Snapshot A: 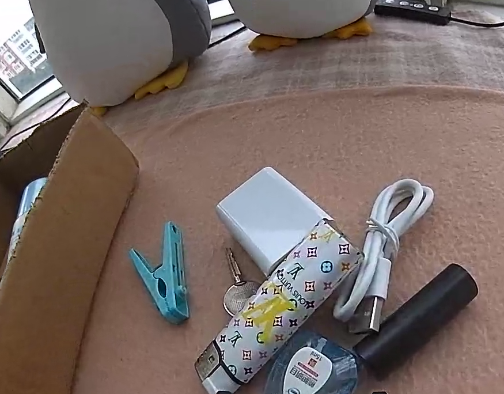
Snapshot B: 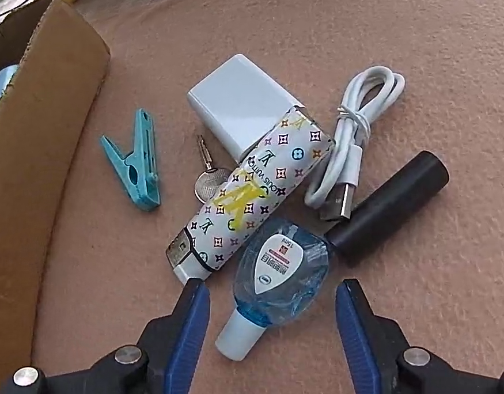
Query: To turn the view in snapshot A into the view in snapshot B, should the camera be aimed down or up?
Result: down
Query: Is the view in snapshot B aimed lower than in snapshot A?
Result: yes
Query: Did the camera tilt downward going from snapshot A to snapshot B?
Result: yes
